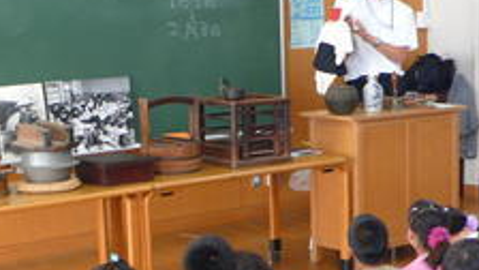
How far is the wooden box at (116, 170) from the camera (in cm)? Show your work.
Opposite edges: (76, 172), (156, 164)
Physical span: about 38.0 cm
Apparent span = sqrt((156 - 76)^2 + (172 - 164)^2) = 80 px
Focal length: about 1100 px
Distance = focal length * physical span / apparent span = 1100 * 38.0 / 80 = 522.5 cm
